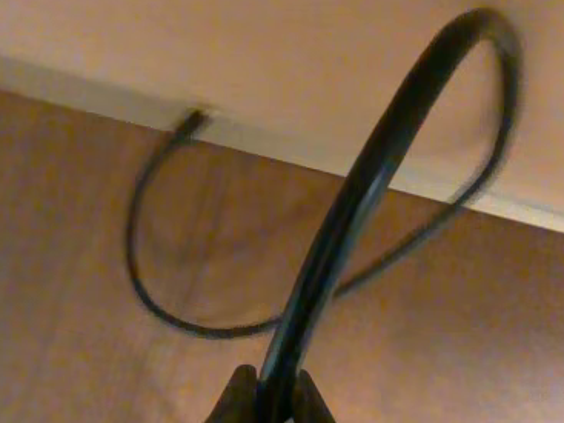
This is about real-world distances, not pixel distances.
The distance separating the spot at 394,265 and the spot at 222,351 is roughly 4.1 inches.
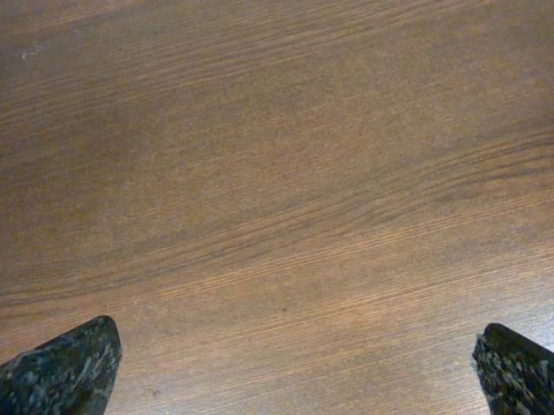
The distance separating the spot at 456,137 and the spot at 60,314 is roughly 15.3 inches.
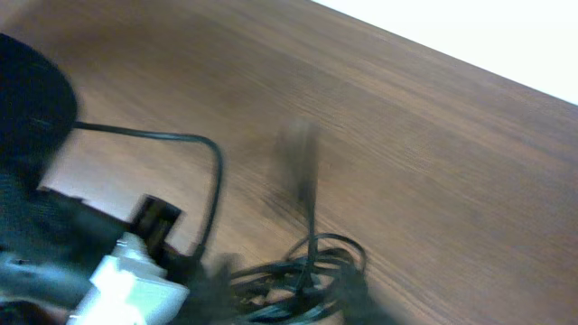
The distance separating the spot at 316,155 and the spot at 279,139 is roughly 2.8 inches.
